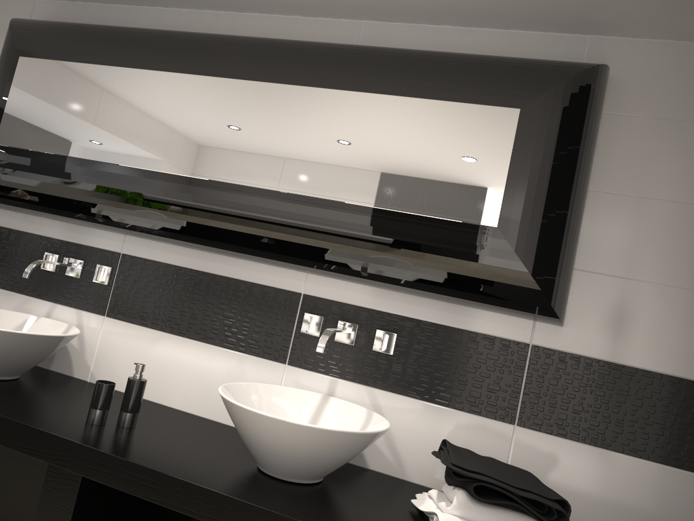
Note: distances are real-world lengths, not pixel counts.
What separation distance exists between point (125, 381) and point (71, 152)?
3.15 feet

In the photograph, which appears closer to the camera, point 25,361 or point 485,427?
point 485,427

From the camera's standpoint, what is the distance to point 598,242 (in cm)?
204

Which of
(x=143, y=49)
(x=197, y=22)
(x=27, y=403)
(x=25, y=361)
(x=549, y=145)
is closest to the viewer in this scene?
(x=549, y=145)

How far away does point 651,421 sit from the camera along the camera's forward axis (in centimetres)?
191

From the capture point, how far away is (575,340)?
2.01 meters

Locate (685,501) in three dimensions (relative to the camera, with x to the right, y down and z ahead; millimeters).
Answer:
(1045, 804, 1854)

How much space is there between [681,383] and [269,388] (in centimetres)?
136

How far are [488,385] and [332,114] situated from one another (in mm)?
1086

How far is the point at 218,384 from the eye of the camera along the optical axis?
2362 mm

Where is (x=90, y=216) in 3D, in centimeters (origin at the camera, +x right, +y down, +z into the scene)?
(-105, -10, 246)

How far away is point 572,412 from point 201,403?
1.37 m

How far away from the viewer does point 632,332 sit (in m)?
1.97

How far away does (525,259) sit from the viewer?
6.13 ft

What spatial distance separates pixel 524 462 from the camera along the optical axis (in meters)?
2.00

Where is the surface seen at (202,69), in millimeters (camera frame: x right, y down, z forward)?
(-553, -657, 2308)

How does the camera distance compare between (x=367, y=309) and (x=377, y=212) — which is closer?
(x=377, y=212)

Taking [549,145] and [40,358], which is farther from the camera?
[40,358]

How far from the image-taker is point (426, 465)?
6.86 feet

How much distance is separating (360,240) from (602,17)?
1110mm

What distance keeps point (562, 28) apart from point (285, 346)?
1551 millimetres

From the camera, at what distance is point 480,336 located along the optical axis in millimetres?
2107

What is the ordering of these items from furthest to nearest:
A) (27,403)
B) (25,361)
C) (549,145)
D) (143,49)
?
(143,49)
(25,361)
(27,403)
(549,145)
